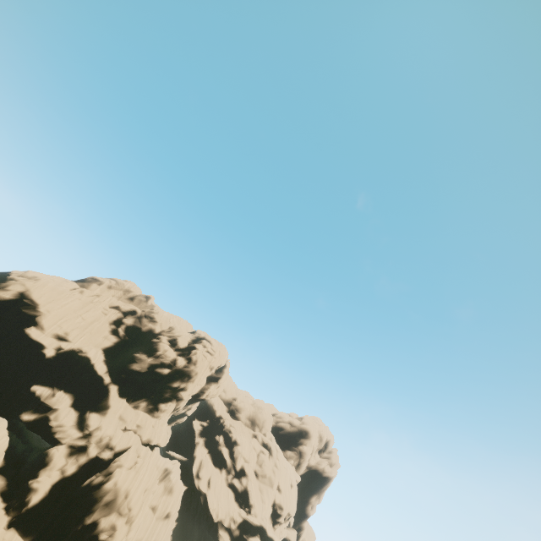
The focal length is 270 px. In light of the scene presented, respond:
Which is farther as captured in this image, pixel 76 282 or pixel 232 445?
pixel 232 445

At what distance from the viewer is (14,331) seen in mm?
38344

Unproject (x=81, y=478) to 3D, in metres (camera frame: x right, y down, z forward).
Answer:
(-22.31, 24.50, 31.94)

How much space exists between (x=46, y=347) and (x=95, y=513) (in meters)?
22.4

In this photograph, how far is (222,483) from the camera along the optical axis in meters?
49.9

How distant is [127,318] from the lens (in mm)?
52062

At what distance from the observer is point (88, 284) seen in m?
54.6

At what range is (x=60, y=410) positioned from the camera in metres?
35.2

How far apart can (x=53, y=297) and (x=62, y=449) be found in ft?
73.9

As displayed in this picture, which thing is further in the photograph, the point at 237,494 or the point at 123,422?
the point at 237,494

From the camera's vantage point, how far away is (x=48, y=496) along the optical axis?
29.5 metres

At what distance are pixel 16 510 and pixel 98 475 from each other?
7.12 meters

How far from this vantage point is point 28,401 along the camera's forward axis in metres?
35.5

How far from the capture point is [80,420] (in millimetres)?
35688

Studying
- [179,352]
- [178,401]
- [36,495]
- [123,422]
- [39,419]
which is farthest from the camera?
[179,352]

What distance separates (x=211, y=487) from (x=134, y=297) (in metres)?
39.2

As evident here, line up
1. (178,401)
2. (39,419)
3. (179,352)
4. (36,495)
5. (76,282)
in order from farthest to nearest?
(76,282)
(179,352)
(178,401)
(39,419)
(36,495)

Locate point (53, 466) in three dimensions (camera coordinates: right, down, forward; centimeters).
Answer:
(-2459, 2219, 3067)

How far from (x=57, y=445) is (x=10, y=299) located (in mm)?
21871

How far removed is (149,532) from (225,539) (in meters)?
12.4

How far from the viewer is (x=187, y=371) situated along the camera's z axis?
4616cm

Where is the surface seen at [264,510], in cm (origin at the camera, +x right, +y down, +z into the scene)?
(-114, 4326, 4866)
